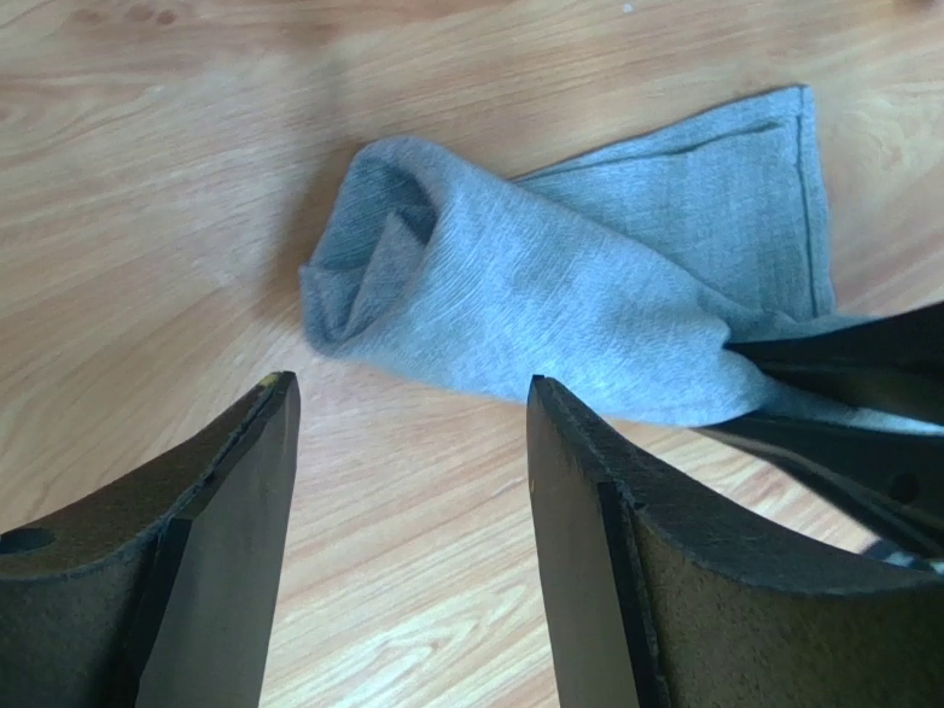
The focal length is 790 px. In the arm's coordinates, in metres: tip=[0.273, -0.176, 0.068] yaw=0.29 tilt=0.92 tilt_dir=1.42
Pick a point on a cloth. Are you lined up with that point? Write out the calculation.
Cloth: at (584, 273)
Where the gripper would land if it went straight down: (316, 361)
Gap right in the picture ≈ 0.069 m
Gap up in the picture ≈ 0.022 m
Picture right, in the arm's axes = (cos(yaw), sin(yaw)) = (cos(0.29), sin(0.29)) = (0.958, 0.286)
Picture up, in the arm's axes = (-sin(yaw), cos(yaw)) = (-0.286, 0.958)
Move = gap right · picture right + gap up · picture up = 0.069 · (0.958, 0.286) + 0.022 · (-0.286, 0.958) = (0.060, 0.041) m
Target = tip + move = (0.273, -0.176) + (0.060, 0.041) = (0.333, -0.135) m
Length of the move = √(0.060² + 0.041²) = 0.073 m
Lined up (within 0.02 m)? 0.073 ≥ 0.02, so no
